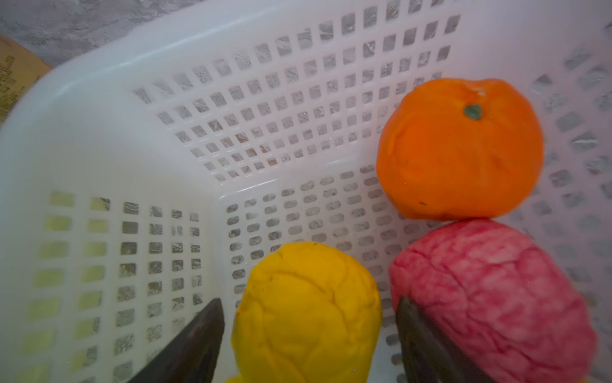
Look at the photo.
* **less depth (pixel (107, 195) vs pixel (304, 348)):** pixel (304, 348)
* **the orange fruit near (460, 149) depth from viewpoint (m):** 0.094
* **Euclidean distance the round yellow fruit near (308, 298) to the orange fruit near (460, 149) (m):** 0.087
* **sensor-to-pixel (499, 13) distance (m):** 0.102
